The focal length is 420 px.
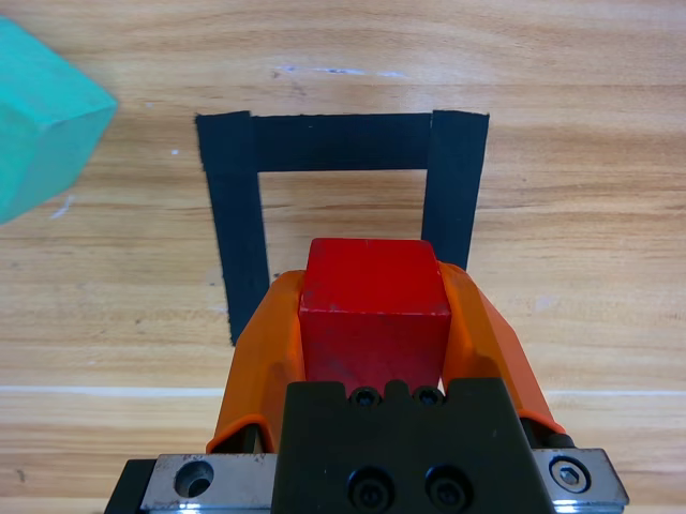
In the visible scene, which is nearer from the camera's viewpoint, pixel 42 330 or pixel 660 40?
pixel 660 40

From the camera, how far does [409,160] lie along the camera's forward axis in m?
0.153

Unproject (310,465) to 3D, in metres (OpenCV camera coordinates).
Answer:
(-0.005, 0.032, 0.065)

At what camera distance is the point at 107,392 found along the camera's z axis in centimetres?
21.1

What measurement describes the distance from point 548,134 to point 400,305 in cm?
8.7

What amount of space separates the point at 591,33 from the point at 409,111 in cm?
6.1

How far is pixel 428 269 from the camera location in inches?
5.01

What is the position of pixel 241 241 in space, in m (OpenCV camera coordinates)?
(-0.040, -0.008, 0.170)

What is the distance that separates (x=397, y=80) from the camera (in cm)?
14.0

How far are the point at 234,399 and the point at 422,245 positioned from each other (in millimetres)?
76

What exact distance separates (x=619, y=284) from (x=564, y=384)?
2.28 inches

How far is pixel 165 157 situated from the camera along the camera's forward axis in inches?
6.07

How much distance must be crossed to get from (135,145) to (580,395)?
22.8 cm

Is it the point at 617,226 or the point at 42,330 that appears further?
the point at 42,330

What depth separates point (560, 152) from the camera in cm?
15.1

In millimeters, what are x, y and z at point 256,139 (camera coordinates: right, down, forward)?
(-30, -43, 151)

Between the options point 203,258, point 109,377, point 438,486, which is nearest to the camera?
point 438,486

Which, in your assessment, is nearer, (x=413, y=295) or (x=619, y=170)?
(x=413, y=295)

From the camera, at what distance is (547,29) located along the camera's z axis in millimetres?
132

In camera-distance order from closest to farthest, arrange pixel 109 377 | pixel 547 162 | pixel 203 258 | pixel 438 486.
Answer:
1. pixel 438 486
2. pixel 547 162
3. pixel 203 258
4. pixel 109 377

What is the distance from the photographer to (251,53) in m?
0.137

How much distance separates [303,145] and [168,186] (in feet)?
0.178

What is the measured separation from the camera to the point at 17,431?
0.226 metres
